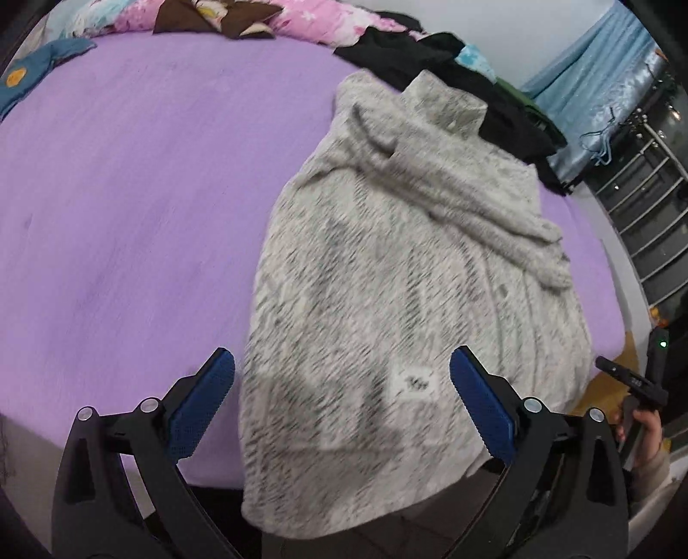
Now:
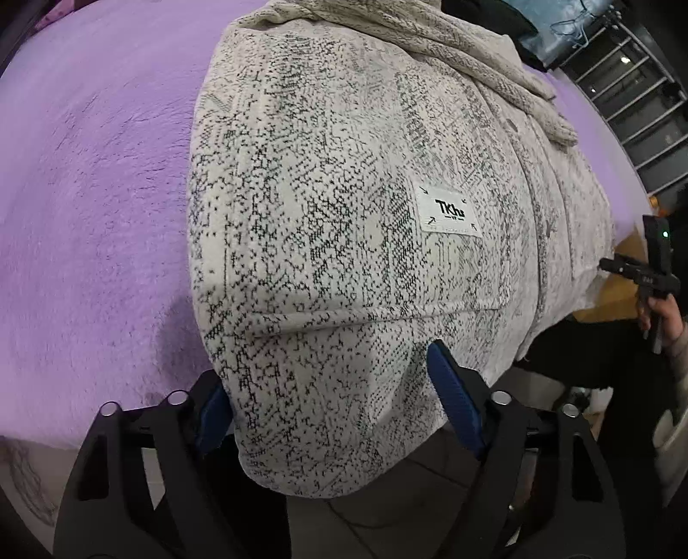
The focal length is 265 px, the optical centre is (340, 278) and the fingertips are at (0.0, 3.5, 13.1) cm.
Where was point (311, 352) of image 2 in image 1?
[303, 461]
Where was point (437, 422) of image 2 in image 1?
[379, 511]
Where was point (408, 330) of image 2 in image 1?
[366, 456]
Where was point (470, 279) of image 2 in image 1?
[420, 428]
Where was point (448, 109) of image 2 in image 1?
[445, 288]
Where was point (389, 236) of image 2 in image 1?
[366, 403]
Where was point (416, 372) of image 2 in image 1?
[367, 480]
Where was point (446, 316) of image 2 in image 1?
[395, 450]
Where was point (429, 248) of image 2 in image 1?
[392, 411]
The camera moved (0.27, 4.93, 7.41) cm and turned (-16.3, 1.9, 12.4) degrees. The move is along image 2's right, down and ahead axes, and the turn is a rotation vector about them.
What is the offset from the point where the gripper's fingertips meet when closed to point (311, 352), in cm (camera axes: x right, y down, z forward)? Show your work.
In image 1: (303, 461)
Lens distortion: too large to triangulate
Depth ~ 9.5 cm
Right of the camera = (x - centre x) * depth / focal length = (311 - 340) * 9.5 / 265 = -1.0 cm
Down from the camera = (y - centre y) * depth / focal length = (352 - 278) * 9.5 / 265 = 2.7 cm
From the fingertips = (right, down, depth) - fingertips = (-1.0, 2.7, 9.5) - (0.0, 3.5, 13.1) = (-1.0, -0.8, -3.6) cm
Between the fingers? maybe
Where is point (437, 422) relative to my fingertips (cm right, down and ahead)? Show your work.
In image 1: (379, 511)
Lens distortion: too large to triangulate
Depth ~ 13.0 cm
Right of the camera ~ 5.6 cm
Down from the camera ~ 8.4 cm
From the fingertips = (right, down, depth) - fingertips = (5.6, 8.4, 13.0) - (0.0, 3.5, 13.1) = (5.6, 4.9, -0.1) cm
Between the fingers? no
